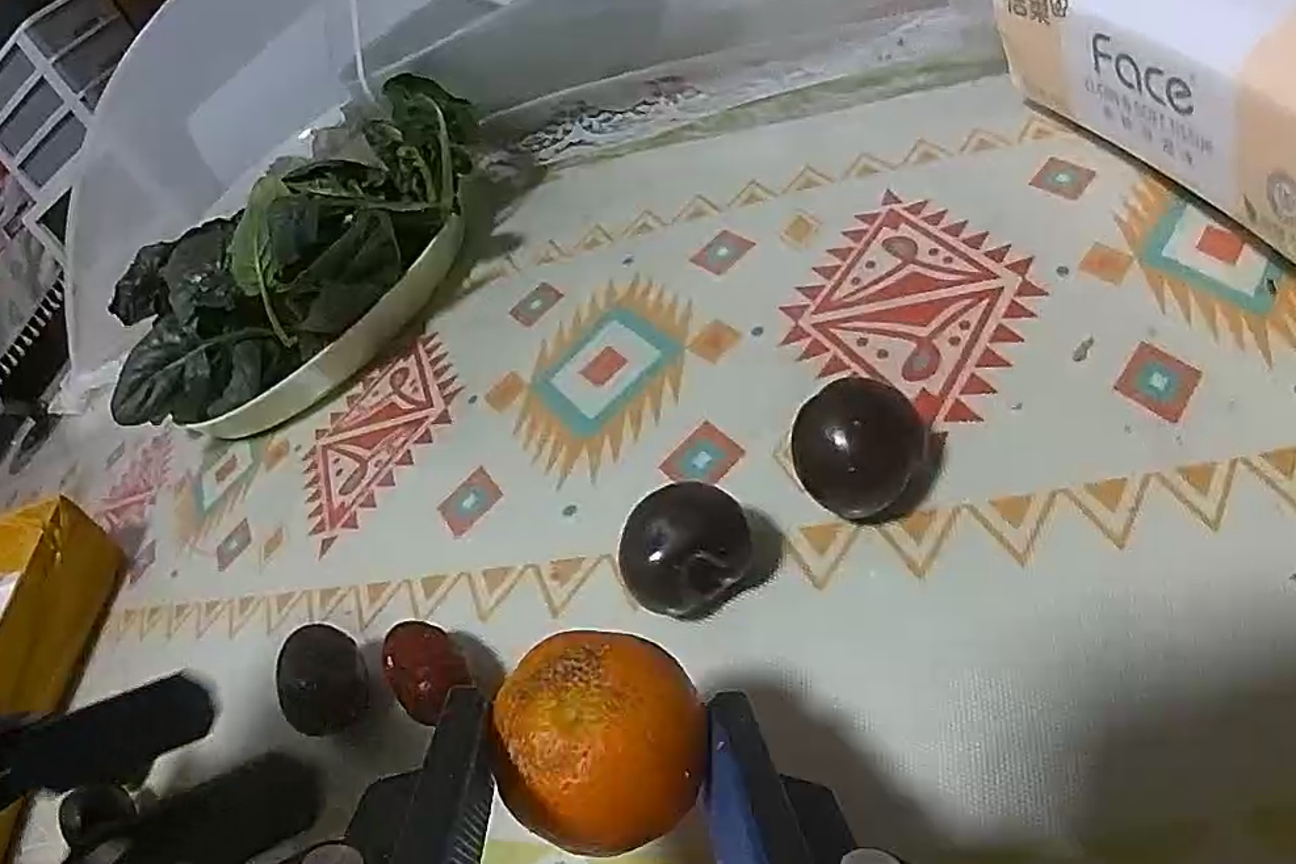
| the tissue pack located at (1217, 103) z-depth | 130 millimeters. |
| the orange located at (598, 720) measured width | 30 millimeters. |
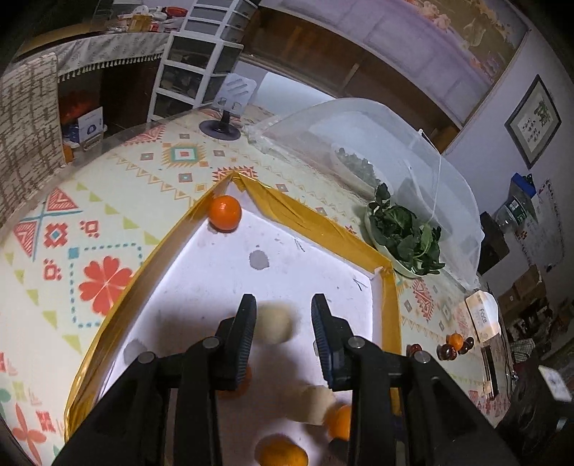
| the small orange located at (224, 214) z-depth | 204 millimeters. |
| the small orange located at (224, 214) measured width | 33 millimeters. |
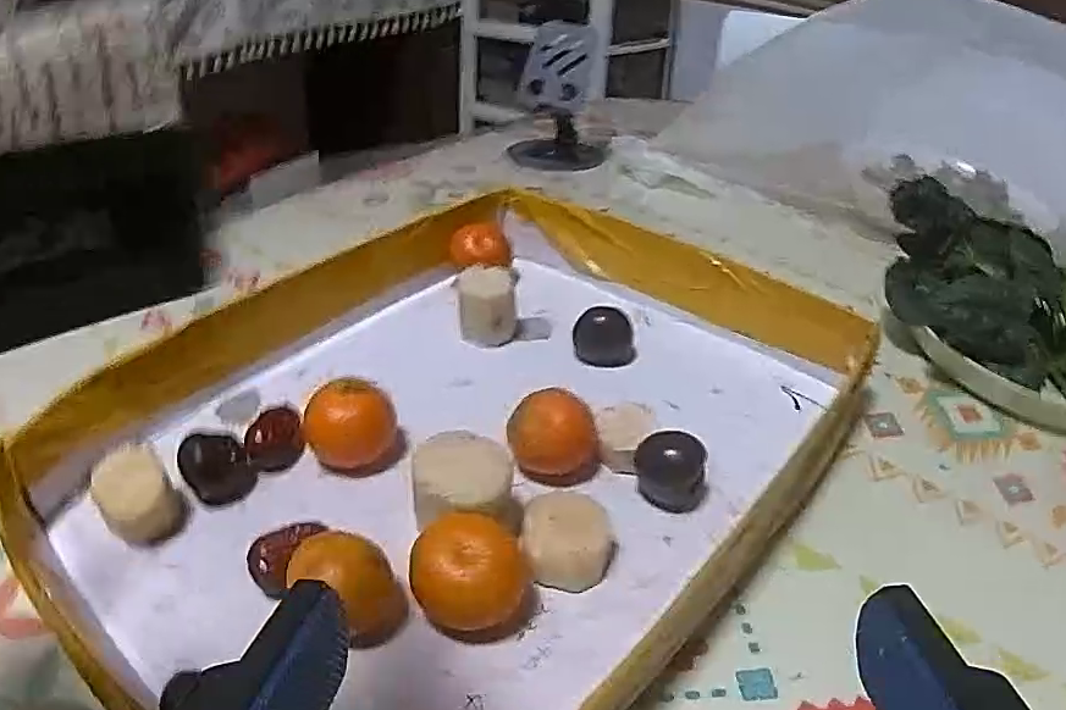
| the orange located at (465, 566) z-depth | 212 millimeters. |
